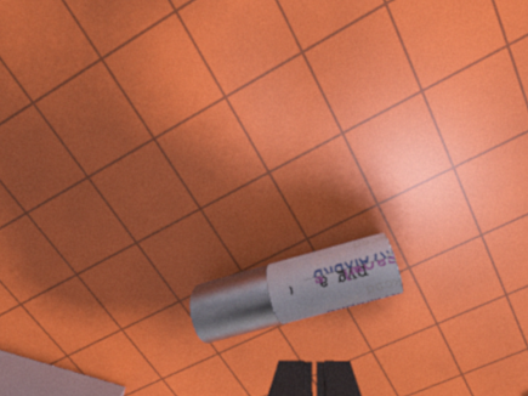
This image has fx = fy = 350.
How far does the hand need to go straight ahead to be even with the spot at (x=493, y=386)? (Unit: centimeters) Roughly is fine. About 4 cm, forward only.
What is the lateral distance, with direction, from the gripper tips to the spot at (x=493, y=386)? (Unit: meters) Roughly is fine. Estimate: 0.08 m right.
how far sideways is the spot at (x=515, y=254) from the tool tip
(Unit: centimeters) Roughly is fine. 7 cm right or so.
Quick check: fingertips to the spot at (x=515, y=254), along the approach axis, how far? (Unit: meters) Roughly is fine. About 0.04 m along the axis.
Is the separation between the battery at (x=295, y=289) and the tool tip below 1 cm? No
